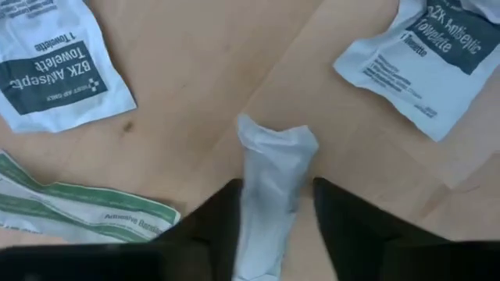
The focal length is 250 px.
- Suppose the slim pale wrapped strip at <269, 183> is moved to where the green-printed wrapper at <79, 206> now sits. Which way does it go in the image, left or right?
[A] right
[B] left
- [B]
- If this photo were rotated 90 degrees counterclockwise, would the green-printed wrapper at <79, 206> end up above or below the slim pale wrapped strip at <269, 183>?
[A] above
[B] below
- [B]
